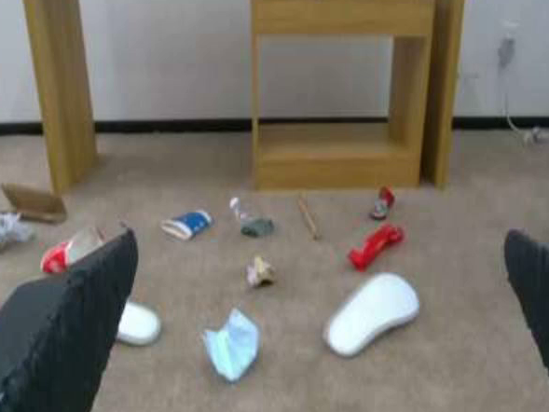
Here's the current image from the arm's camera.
**Along the viewing direction, how far away is the spot at x=275, y=65 in m? Tell me briefly.**
Somewhere near 2.10 metres.

**So how far away from us is the spot at x=308, y=391 in this picture in m? Tell me briefly.**
About 0.81 metres from the camera.

**How much extra depth does the spot at x=35, y=52 have over the spot at x=292, y=254 in m? Tell me briefly.**
0.21 metres, approximately.

**From this vantage point, how far off is the spot at x=81, y=241 in m? Tell me briefly.**
Somewhere near 1.14 metres.

**What's the spatial distance between the spot at x=292, y=254 and the spot at x=308, y=391 in m? Tell me briefly.**
roughly 0.44 metres

**Depth reading at the spot at x=487, y=228 in m? Tell me briefly.**
Looks like 1.33 metres.

**In this picture, how far from the camera is the spot at x=309, y=285 in m? Tell me briefly.**
Roughly 1.09 metres from the viewpoint.

